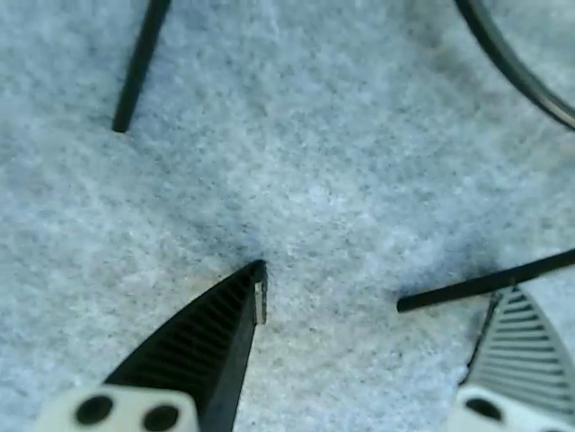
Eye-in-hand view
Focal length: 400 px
how far away is the point at <57, 365> from the camera in this shot
That's 0.144 m.

Find the distance between the point at <550, 72> and the camera.
About 0.086 m.

Now find how far the point at <238, 288> is from the point at <133, 238>.
Just about 0.033 m.

Range to the point at <346, 316>?
Approximately 0.126 m.

What is the depth value of the point at <544, 203>?
Around 0.102 m.

